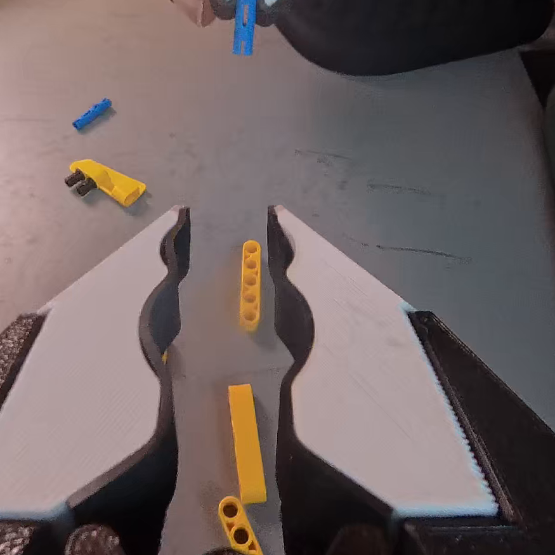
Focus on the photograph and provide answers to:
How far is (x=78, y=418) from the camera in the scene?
0.240 ft

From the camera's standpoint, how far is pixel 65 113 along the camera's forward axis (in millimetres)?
257

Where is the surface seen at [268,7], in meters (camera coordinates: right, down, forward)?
(-0.003, -0.063, 0.118)

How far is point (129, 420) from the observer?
0.073 m

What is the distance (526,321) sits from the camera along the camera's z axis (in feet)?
0.734

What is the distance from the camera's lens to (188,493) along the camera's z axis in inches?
6.70

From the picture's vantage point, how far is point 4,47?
0.916 ft

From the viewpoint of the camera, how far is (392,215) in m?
0.247

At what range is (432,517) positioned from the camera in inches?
2.59

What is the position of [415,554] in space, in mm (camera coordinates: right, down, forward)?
(16, 33, 64)

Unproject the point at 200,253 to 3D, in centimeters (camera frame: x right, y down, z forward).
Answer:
(-3.6, -1.1, 22.2)

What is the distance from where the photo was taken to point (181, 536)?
163 millimetres
